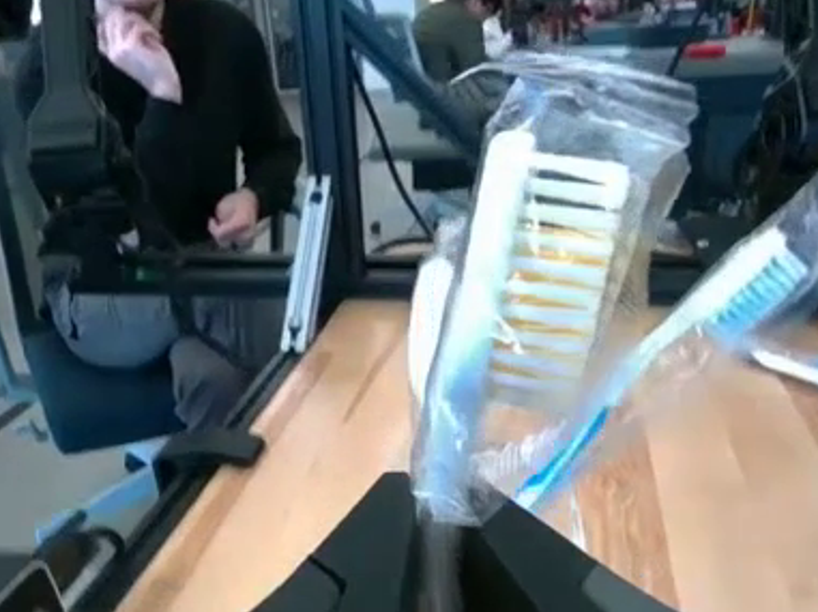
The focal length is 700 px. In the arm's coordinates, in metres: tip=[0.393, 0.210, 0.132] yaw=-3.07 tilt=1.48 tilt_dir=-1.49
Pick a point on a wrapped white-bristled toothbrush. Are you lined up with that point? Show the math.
Wrapped white-bristled toothbrush: at (503, 295)
Where the gripper would land if it went straight down: below the image
Gap right in the image ~ 0.010 m
Gap up in the image ~ -0.006 m (measured parallel to the ground, though from here the point appears above the landing spot)
Image right, in the arm's axes = (cos(yaw), sin(yaw)) = (cos(-3.07), sin(-3.07)) = (-0.997, -0.072)
Image up, in the arm's axes = (-sin(yaw), cos(yaw)) = (0.072, -0.997)
Move = gap right * image right + gap up * image up = 0.010 * (-0.997, -0.072) + (-0.006) * (0.072, -0.997) = (-0.010, 0.005) m
New position = tip + move = (0.393, 0.210) + (-0.010, 0.005) = (0.383, 0.215) m
Length of the move = sqrt((-0.010)**2 + 0.005**2) = 0.011 m
Lined up (within 0.02 m)? 0.011 < 0.02, so yes
